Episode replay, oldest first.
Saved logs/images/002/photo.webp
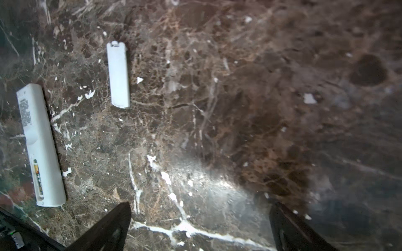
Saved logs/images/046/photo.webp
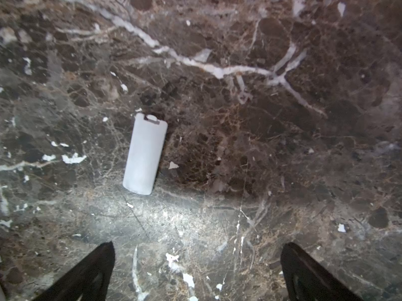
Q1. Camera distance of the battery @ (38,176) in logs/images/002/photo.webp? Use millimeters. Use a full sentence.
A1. The battery @ (38,176) in logs/images/002/photo.webp has a depth from the camera of 225 millimetres.

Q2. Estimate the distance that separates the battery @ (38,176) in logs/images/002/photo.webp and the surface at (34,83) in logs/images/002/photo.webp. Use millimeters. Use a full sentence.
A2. The Euclidean distance from the battery @ (38,176) in logs/images/002/photo.webp to the surface at (34,83) in logs/images/002/photo.webp measures 135 millimetres.

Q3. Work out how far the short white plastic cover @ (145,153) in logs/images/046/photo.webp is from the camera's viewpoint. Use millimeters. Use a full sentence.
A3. Seen from the camera, the short white plastic cover @ (145,153) in logs/images/046/photo.webp lies at a depth of 130 millimetres.

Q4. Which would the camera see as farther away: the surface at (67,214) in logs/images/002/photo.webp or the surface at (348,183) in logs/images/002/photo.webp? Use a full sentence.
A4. Between the surface at (67,214) in logs/images/002/photo.webp and the surface at (348,183) in logs/images/002/photo.webp, the more distant from the lens is the surface at (67,214) in logs/images/002/photo.webp.

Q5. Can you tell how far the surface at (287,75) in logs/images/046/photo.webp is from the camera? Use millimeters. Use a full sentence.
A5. The camera is separated from the surface at (287,75) in logs/images/046/photo.webp by 132 millimetres.

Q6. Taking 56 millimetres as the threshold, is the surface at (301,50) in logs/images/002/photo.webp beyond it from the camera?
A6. Yes

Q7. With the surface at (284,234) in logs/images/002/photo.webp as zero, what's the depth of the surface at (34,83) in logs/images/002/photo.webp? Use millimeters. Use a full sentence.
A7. The difference in camera distance, the surface at (34,83) in logs/images/002/photo.webp minus the surface at (284,234) in logs/images/002/photo.webp, is 135 millimetres.

